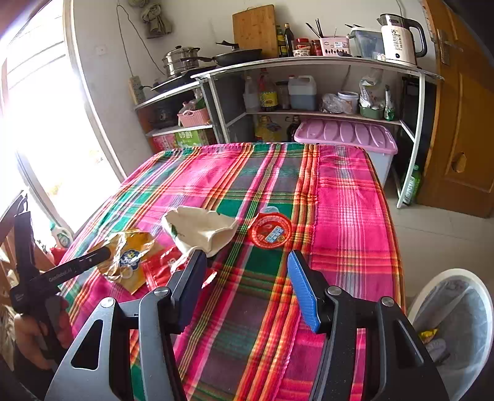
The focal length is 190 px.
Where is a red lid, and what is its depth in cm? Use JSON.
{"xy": [272, 230], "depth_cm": 20.2}
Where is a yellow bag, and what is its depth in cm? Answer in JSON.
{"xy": [130, 256], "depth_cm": 22.5}
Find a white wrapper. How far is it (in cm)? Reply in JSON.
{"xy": [201, 230], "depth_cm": 22.9}
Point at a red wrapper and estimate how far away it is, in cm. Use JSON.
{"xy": [161, 267], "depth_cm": 21.6}
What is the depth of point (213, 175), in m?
0.366
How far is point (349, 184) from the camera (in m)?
0.265
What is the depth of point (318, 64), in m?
0.844
